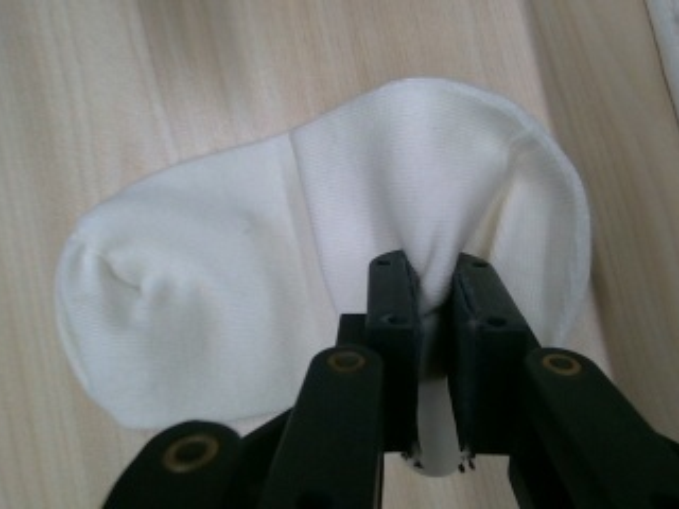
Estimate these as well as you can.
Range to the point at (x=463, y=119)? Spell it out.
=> Eleven centimetres
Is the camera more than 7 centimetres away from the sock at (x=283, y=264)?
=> Yes
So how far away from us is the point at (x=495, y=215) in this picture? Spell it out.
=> Eleven centimetres
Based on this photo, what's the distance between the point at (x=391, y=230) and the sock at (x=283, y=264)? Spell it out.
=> Five centimetres
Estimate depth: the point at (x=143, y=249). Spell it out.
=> Fifteen centimetres
